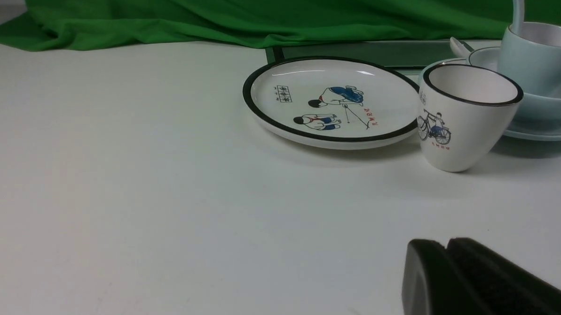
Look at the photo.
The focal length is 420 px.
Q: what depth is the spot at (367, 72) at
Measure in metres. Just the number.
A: 0.491
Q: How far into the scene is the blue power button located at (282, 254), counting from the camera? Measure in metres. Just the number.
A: Blue power button not visible.
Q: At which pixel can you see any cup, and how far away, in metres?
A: (533, 59), 0.395 m
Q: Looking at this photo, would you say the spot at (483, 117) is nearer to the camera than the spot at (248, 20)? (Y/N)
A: Y.
